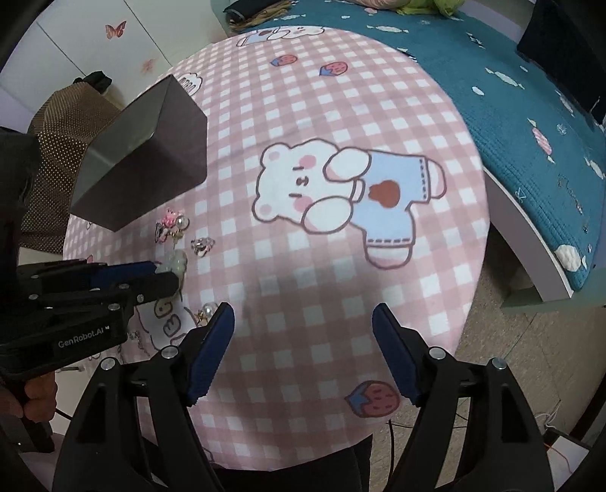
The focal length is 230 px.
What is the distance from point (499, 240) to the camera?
1.987 feet

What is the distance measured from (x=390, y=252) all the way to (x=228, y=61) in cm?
31.7

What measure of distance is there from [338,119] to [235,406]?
22.8cm

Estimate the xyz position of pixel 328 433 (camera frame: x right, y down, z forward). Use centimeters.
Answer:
(1.7, 11.8, 11.3)

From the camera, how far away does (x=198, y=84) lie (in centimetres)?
23.3

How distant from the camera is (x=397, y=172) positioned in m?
0.144

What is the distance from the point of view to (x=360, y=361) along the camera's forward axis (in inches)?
4.79

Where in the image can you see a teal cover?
[530, 95]

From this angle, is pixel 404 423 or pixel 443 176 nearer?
pixel 443 176

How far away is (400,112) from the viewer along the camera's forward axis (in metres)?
0.155

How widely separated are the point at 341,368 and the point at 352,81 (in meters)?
0.230

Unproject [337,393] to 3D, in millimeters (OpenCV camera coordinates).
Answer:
(21, 88, 119)

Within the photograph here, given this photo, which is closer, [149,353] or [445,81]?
[149,353]

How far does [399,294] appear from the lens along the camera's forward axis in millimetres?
126

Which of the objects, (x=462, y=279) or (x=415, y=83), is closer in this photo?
(x=462, y=279)

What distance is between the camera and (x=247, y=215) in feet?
0.530

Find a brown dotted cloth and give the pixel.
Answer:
(61, 125)

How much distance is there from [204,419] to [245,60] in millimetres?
385

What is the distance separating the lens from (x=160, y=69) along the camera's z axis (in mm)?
850
